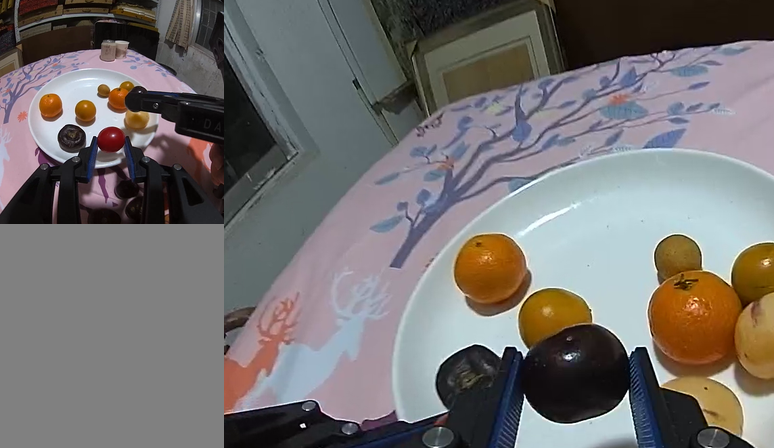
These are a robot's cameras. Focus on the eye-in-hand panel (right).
measured depth of point (406, 224) - 45.0 centimetres
more distant: the dark purple fruit @ (575, 373) or point (243, 160) - Point (243, 160)
distance camera to point (320, 142) - 141.9 centimetres
Euclidean the dark purple fruit @ (575, 373)–point (243, 160) - 159.2 centimetres
estimated depth of point (459, 84) - 152.8 centimetres
